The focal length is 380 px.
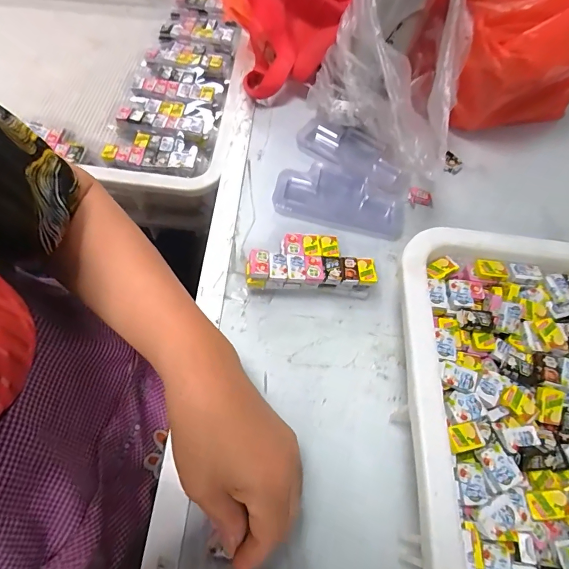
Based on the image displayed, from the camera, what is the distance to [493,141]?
50.9 cm

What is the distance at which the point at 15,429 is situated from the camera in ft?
0.86

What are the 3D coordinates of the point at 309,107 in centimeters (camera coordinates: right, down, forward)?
(3.3, -22.7, 49.4)

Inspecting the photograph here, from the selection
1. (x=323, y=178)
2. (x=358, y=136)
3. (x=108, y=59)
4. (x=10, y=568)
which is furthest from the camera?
(x=108, y=59)

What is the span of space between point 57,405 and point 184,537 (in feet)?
0.43

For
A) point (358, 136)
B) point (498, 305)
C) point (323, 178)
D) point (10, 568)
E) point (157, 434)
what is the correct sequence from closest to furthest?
point (10, 568) → point (498, 305) → point (157, 434) → point (323, 178) → point (358, 136)

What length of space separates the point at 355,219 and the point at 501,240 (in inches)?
5.64

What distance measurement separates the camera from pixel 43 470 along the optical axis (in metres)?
0.26

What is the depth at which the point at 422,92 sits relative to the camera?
44.8 cm

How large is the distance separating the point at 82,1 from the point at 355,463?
87.4 cm

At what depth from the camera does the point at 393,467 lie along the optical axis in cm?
30.0

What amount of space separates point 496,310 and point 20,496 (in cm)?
37.6

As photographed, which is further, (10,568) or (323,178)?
(323,178)

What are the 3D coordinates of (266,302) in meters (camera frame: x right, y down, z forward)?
(-0.017, 0.017, 0.362)

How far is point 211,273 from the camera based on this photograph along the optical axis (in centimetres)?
36.5

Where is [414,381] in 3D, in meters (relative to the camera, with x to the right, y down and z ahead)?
(0.093, 0.069, 0.273)

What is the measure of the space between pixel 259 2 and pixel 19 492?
1.857 feet

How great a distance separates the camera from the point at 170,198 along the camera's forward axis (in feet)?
1.83

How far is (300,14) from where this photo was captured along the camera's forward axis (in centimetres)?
47.8

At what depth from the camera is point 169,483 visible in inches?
11.10

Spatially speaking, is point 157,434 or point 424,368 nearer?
point 424,368

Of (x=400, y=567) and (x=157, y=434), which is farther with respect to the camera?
(x=157, y=434)

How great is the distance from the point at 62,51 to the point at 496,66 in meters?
0.70
